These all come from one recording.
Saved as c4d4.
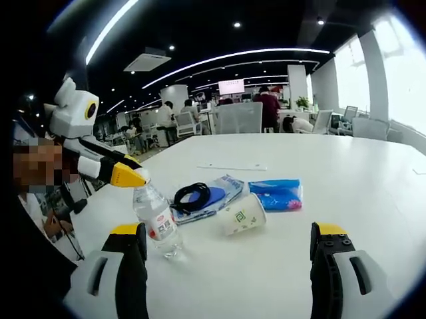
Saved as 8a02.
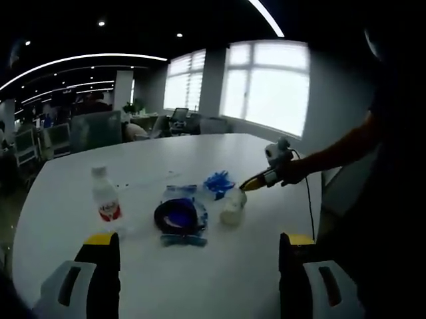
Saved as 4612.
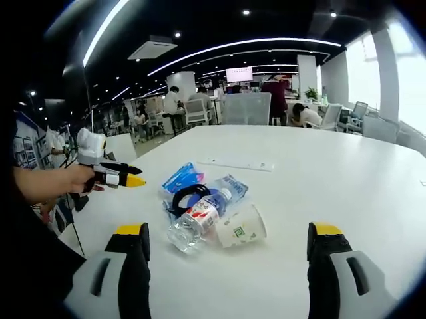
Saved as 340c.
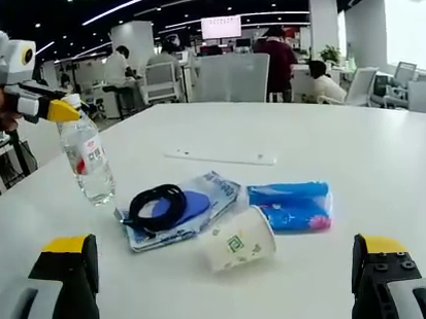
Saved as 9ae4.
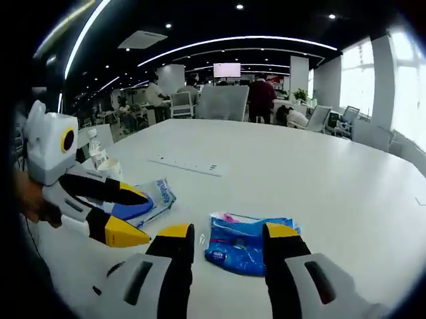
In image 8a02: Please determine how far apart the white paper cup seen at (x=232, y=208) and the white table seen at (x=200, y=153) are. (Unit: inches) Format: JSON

{"value_in": 19.1}

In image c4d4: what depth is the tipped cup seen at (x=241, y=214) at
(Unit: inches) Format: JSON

{"value_in": 10.0}

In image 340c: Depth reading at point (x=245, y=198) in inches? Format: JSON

{"value_in": 16.6}

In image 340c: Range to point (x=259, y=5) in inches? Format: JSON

{"value_in": 198.0}

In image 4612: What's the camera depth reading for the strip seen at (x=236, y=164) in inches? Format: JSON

{"value_in": 22.1}

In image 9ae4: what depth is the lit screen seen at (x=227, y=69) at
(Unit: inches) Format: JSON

{"value_in": 120.2}

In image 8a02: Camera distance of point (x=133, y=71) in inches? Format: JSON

{"value_in": 170.7}

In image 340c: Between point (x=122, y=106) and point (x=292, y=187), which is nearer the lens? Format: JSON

{"value": "point (x=292, y=187)"}

